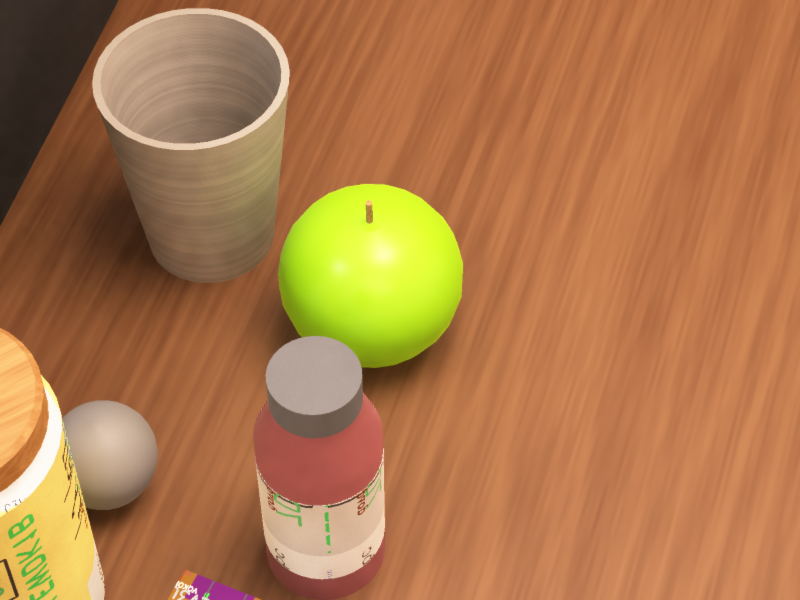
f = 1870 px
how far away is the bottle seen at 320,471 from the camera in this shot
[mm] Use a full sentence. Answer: In camera coordinates, the bottle seen at 320,471 has a depth of 591 mm.
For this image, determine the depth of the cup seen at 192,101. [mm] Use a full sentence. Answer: From the look of it, the cup seen at 192,101 is 732 mm from the camera.
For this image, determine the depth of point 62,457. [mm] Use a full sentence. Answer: The depth of point 62,457 is 570 mm.
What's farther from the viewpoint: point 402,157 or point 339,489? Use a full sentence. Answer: Looking at point 402,157 and point 339,489, the one further back is point 402,157.
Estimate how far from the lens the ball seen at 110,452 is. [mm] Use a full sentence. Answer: The ball seen at 110,452 sits 648 mm from the camera.
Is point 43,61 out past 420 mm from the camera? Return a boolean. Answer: true
